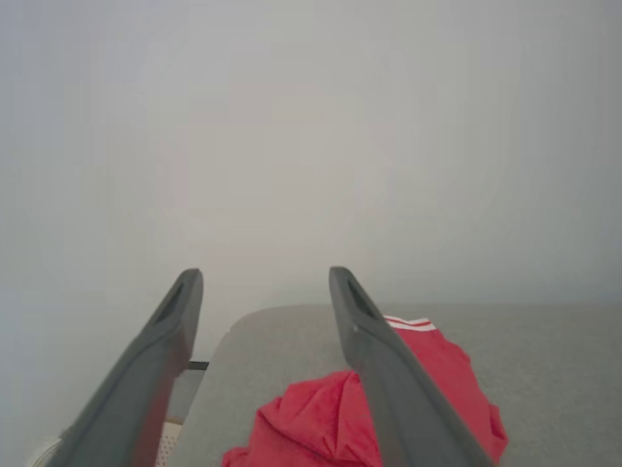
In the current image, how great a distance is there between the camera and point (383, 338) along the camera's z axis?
0.265 feet

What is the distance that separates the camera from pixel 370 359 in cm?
7.9

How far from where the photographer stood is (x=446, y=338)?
0.388 metres

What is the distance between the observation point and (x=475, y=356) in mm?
362

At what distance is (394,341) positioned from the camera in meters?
0.080

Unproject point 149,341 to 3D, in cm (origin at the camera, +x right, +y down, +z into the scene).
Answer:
(-3.8, 2.6, 7.1)

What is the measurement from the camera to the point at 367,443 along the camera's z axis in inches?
10.27

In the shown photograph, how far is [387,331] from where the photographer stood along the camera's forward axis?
0.271ft

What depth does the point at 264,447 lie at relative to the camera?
0.278m

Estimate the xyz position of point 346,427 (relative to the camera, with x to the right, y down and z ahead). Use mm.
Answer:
(28, 161, 270)

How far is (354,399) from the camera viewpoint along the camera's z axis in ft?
0.939
